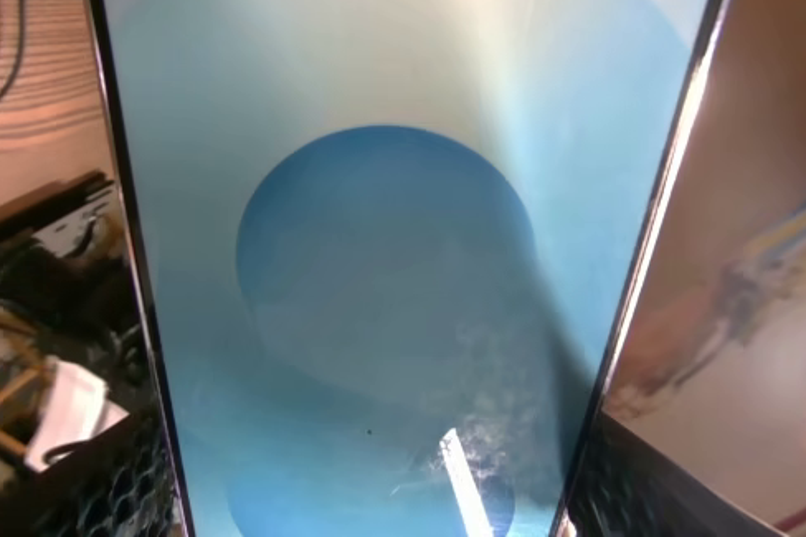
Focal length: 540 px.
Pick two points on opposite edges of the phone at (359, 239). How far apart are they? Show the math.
True size ≈ 7.0 cm
Edge pixels: (131, 239), (651, 239)
Apparent size = 651 − 131 = 520 px
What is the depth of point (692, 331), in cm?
225.0
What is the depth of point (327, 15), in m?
0.06
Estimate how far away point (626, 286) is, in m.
0.07
